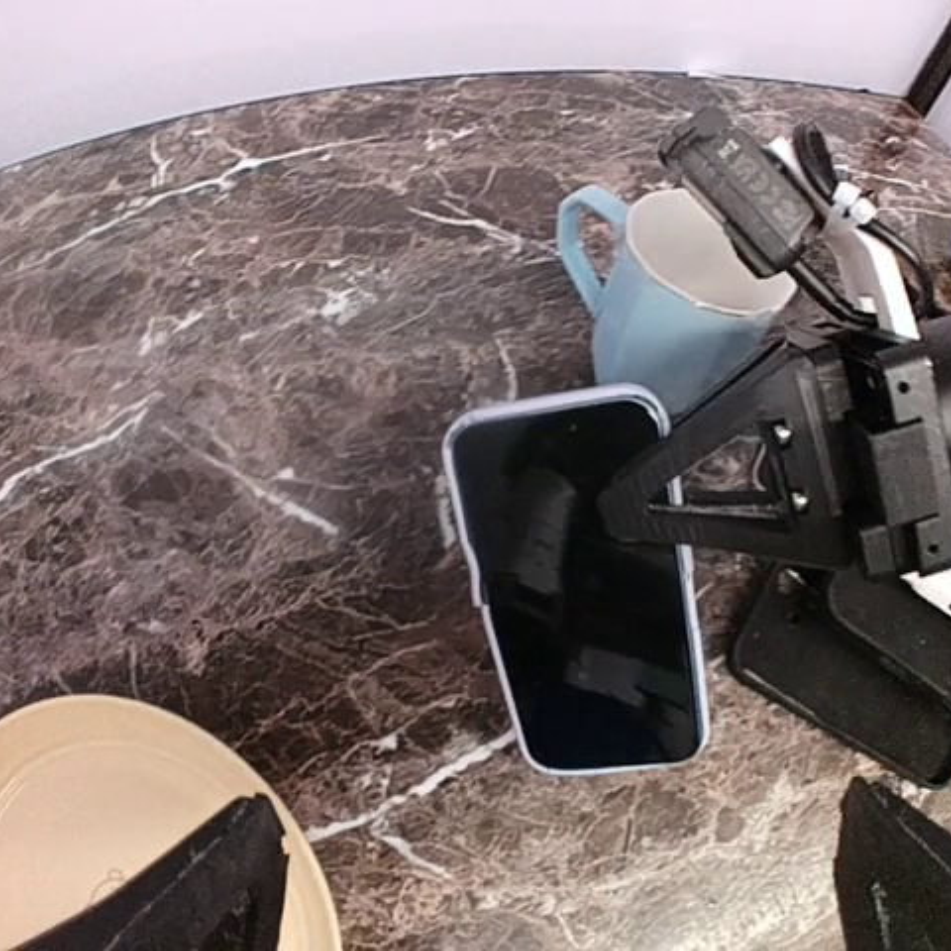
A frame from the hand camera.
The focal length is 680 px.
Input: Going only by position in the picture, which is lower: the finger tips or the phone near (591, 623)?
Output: the finger tips
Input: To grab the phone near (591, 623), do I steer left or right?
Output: right
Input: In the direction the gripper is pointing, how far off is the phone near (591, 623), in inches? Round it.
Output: 5
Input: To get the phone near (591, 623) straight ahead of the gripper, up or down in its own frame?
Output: down
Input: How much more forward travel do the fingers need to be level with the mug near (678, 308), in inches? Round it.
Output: 9
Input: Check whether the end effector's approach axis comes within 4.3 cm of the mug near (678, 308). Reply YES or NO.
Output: NO
